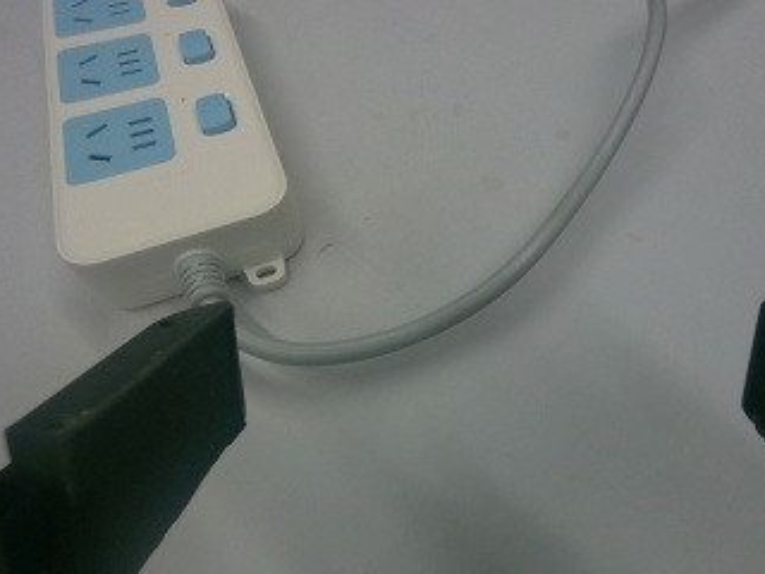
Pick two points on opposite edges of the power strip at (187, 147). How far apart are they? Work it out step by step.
Actual size ≈ 7.2 cm
Edge pixels: (51, 156), (270, 142)
Apparent size = √((270 - 51)² + (156 - 142)²) = 219 px
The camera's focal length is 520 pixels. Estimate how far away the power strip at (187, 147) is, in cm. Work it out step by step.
Depth = focal length · actual size / apparent size = 520 · 7.2 / 219 = 17.1 cm
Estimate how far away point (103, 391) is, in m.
0.062
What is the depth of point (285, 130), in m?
0.221
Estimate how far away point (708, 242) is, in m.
0.194
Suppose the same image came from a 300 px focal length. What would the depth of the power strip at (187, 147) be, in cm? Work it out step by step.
Depth = focal length · actual size / apparent size = 300 · 7.2 / 219 = 9.9 cm
